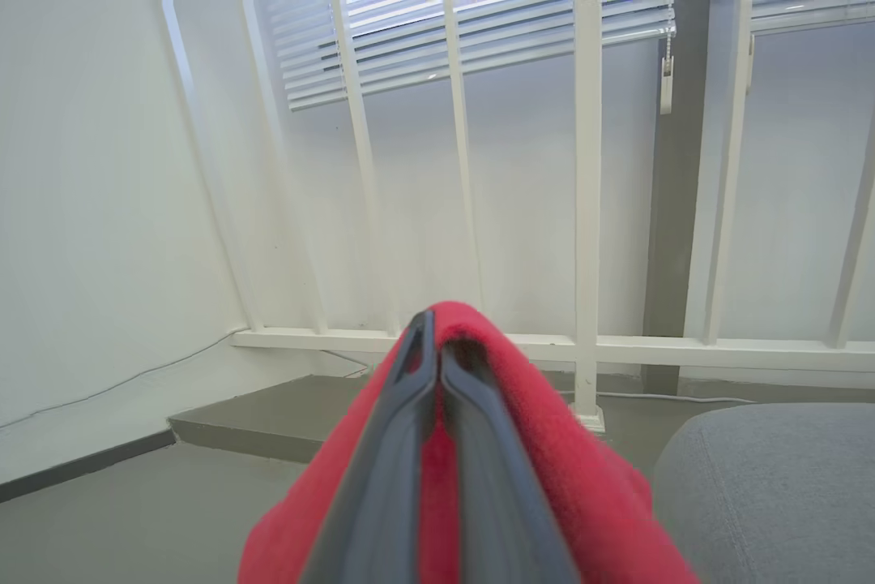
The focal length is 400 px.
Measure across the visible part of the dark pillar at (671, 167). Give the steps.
Physical size: about 8.3 cm
Endpoints: (653, 166), (699, 169)
Size in pixels = sqrt((699 - 653)^2 + (169 - 166)^2) = 46 px
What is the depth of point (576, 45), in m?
0.595
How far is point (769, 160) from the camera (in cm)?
73.2
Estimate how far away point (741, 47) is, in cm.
54.3
